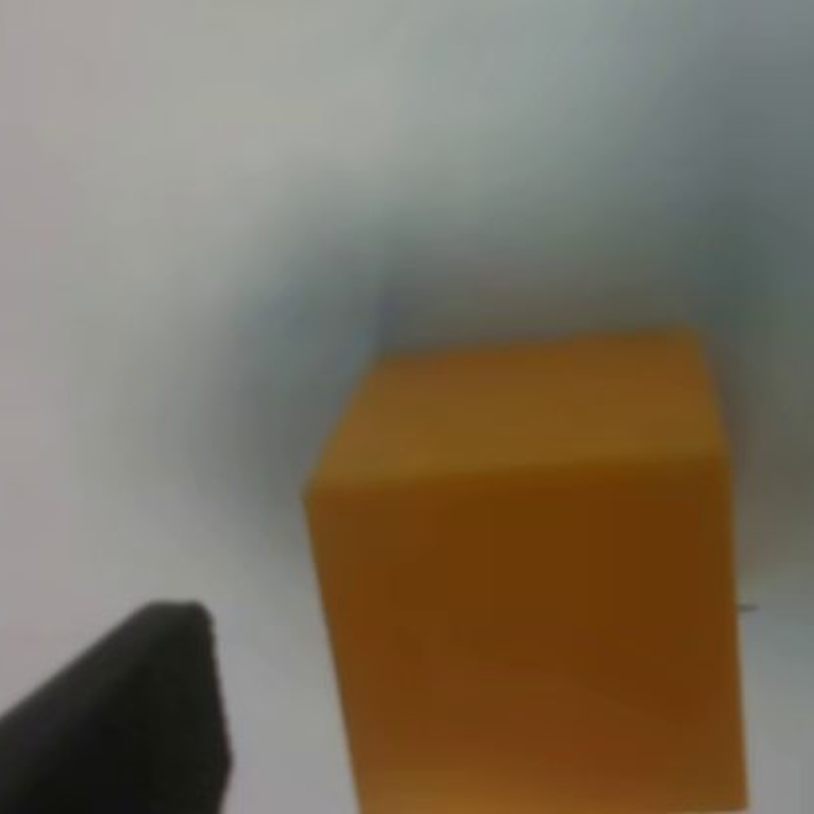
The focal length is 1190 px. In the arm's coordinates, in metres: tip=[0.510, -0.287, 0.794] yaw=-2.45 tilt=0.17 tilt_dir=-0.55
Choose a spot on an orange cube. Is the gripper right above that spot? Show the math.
Orange cube: at (536, 559)
Going straight down, the gripper lands at: (601, 641)
Offset right in the image ≈ -0.006 m
Offset up in the image ≈ 0.009 m
Image right, in the arm's axes = (cos(yaw), sin(yaw)) = (cos(-2.45), sin(-2.45)) = (-0.770, -0.638)
Image up, in the arm's axes = (-sin(yaw), cos(yaw)) = (0.638, -0.770)
Move = offset right × image right + offset up × image up = -0.006 × (-0.770, -0.638) + 0.009 × (0.638, -0.770) = (0.010, -0.003) m
Target = tip + move = (0.510, -0.287) + (0.010, -0.003) = (0.520, -0.290) m
Distance to move = √(0.010² + (-0.003)²) = 0.010 m
Lined up (within 0.02 m)? 0.010 < 0.02, so yes
